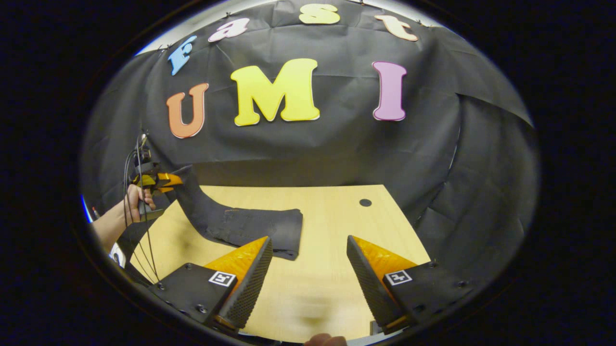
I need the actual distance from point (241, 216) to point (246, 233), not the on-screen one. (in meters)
Roughly 0.107 m in a straight line.
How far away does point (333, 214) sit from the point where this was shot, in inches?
Around 24.5 in.
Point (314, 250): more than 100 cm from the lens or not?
No
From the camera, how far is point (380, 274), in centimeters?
Estimated at 7.6 cm.
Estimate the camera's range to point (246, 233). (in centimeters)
Somewhere near 49.4 cm.
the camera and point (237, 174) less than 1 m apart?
Yes
